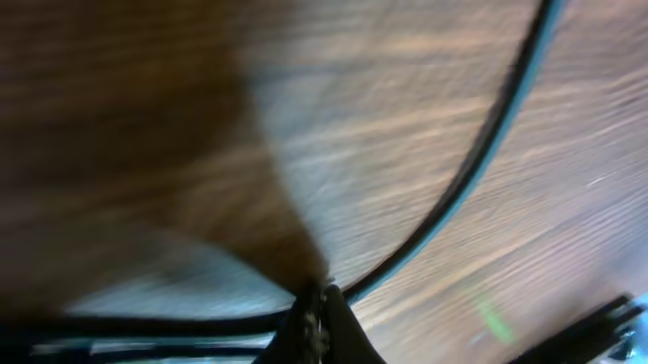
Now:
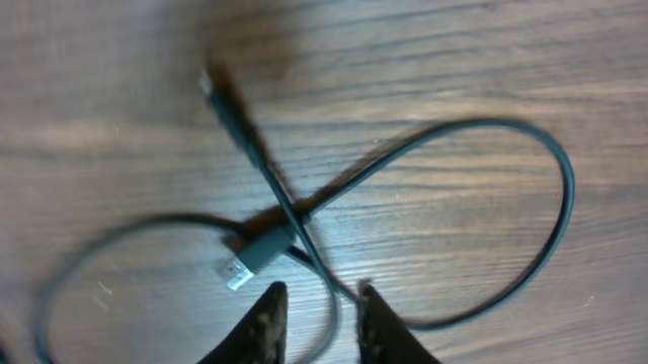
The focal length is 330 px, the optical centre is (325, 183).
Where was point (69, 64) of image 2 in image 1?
out of view
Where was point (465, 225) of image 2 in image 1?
[445, 25]
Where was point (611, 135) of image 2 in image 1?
out of view
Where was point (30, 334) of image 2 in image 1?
out of view
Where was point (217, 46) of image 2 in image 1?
out of view
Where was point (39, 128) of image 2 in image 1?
out of view
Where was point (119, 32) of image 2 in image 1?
out of view
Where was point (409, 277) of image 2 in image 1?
[319, 190]
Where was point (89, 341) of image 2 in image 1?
out of view
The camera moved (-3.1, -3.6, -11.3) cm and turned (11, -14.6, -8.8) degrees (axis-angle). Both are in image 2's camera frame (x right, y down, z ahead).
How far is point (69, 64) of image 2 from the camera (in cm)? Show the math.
In image 1: out of view, so can't triangulate
Depth by eye ≈ 11.7 cm
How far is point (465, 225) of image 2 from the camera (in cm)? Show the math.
In image 1: (445, 25)
Lens distortion: small
Corrected for the turn = (445, 25) rotated by (-11, 14.6, 8.8) degrees = (560, 108)
Disparity in y = 108 − 225 = -117 px
Pixels from centre = 108 − 183 = -75 px
Depth = (focal length × move down − pixels from centre × move ahead) ÷ disparity = (330 × (-3.6) − (-75) × (-11.3)) ÷ (-117) = (-1188 − 847.5) ÷ (-117) = -2035.5 ÷ (-117) = 17.4 cm
